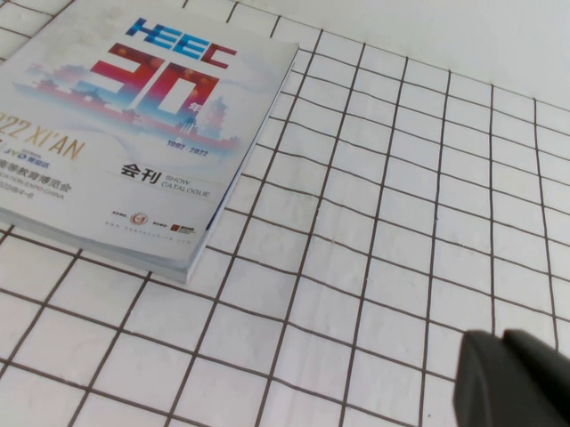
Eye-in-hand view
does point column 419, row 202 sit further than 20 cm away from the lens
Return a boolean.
true
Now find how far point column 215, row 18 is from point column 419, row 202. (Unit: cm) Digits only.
27.5
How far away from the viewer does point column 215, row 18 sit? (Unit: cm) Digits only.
53.7
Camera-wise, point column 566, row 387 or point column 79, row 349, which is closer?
point column 566, row 387
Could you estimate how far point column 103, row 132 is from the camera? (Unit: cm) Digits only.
40.3
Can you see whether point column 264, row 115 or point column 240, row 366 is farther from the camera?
point column 264, row 115
